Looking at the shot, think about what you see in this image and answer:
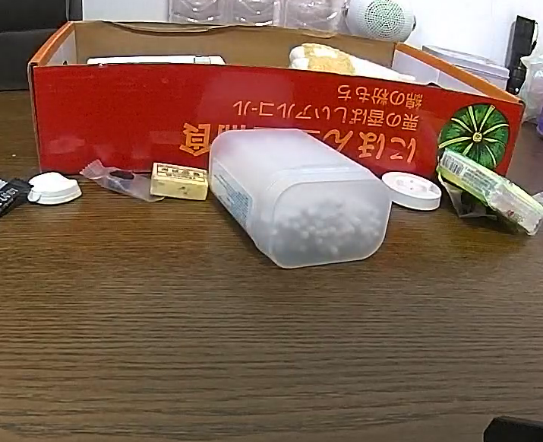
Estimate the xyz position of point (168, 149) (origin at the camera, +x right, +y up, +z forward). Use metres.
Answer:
(-0.060, 0.044, 0.338)

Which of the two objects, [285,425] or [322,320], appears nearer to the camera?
[285,425]

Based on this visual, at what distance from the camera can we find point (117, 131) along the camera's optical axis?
32.4 centimetres

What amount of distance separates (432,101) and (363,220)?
0.428 feet

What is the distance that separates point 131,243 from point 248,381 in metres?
0.105

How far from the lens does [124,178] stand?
315 mm

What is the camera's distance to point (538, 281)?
29.4cm

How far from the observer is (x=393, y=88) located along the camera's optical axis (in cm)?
34.8

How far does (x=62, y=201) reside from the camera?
0.298 metres

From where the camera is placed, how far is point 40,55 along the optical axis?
322 mm

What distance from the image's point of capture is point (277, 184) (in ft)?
0.848

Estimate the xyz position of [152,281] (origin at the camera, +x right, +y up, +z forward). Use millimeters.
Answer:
(-51, -25, 238)

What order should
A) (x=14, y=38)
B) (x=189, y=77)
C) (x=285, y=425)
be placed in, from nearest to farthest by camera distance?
(x=285, y=425) < (x=189, y=77) < (x=14, y=38)

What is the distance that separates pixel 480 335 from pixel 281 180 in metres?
0.112

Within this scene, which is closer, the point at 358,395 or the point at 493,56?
the point at 358,395

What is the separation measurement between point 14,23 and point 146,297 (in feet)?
1.347

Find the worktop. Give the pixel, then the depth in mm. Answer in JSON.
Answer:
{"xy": [80, 359], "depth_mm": 188}

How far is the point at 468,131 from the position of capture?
37.4 cm
